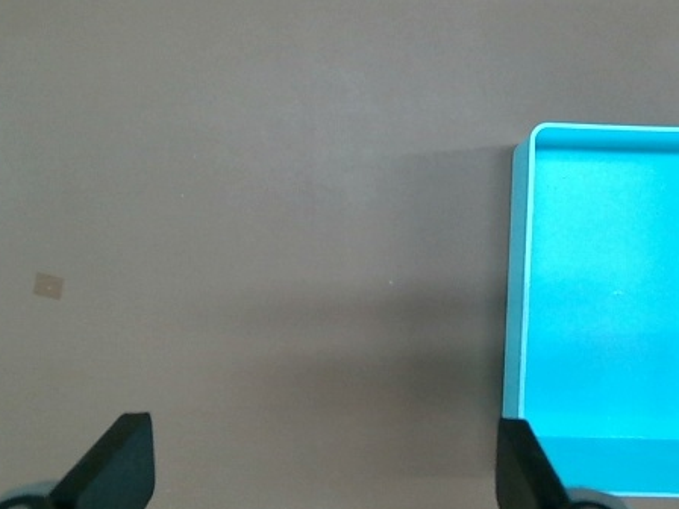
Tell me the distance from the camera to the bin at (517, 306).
529 mm
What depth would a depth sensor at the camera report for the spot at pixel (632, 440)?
593 mm
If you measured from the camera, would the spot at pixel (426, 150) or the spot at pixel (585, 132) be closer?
The spot at pixel (585, 132)
